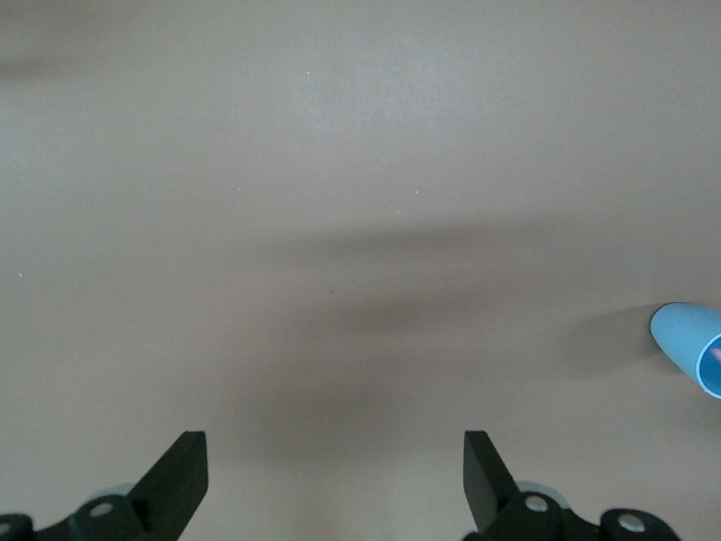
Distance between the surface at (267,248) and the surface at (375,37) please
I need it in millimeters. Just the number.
257
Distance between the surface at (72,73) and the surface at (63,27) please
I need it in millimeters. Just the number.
45
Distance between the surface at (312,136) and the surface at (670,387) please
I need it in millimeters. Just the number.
527
